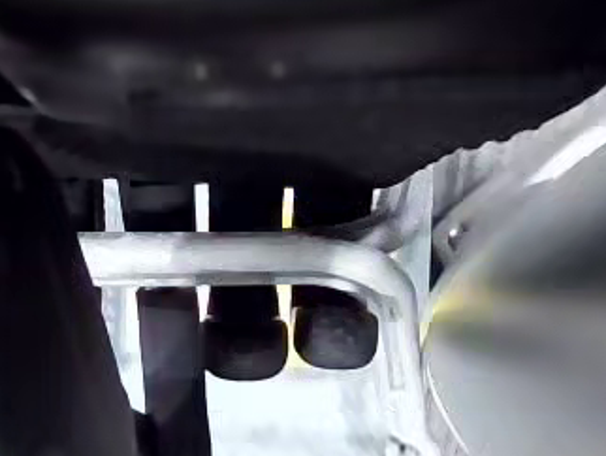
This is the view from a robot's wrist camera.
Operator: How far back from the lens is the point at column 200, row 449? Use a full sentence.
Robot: The point at column 200, row 449 is at a depth of 11.3 cm.
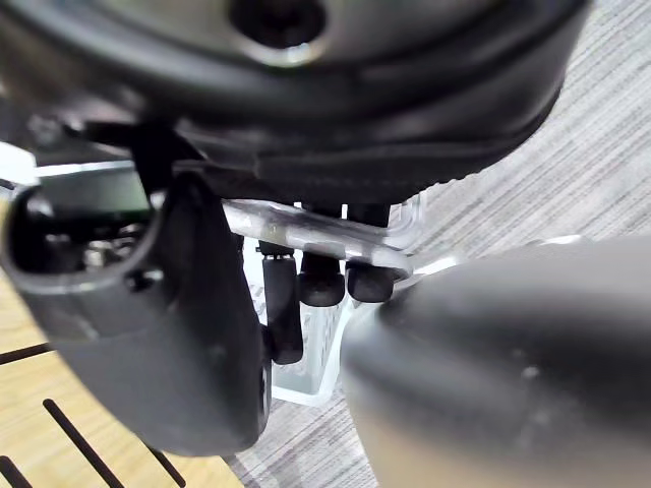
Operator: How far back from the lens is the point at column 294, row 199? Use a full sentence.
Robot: The point at column 294, row 199 is at a depth of 7.2 cm.
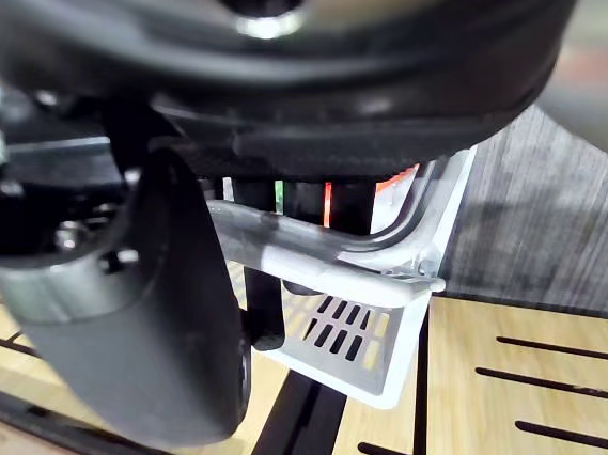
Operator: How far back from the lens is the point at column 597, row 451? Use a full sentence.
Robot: The point at column 597, row 451 is at a depth of 36.7 cm.
